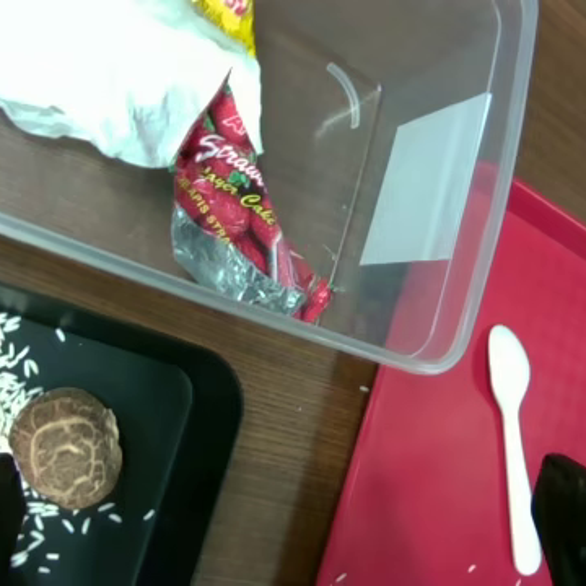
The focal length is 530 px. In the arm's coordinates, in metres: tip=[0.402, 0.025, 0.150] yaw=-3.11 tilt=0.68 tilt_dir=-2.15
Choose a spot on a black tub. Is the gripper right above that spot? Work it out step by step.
Black tub: at (170, 409)
Spot straight below the gripper: (131, 395)
Offset right in the picture ≈ 0.018 m
Offset up in the picture ≈ -0.008 m
Picture right, in the arm's axes = (cos(yaw), sin(yaw)) = (cos(-3.11), sin(-3.11)) = (-1.000, -0.032)
Picture up, in the arm's axes = (-sin(yaw), cos(yaw)) = (0.032, -1.000)
Move = offset right * picture right + offset up * picture up = 0.018 * (-1.000, -0.032) + (-0.008) * (0.032, -1.000) = (-0.018, 0.007) m
Goal = tip + move = (0.402, 0.025) + (-0.018, 0.007) = (0.384, 0.032) m
Length of the move = sqrt((-0.018)^2 + 0.007^2) = 0.019 m
Lined up (within 0.02 m)? 0.019 < 0.02, so yes
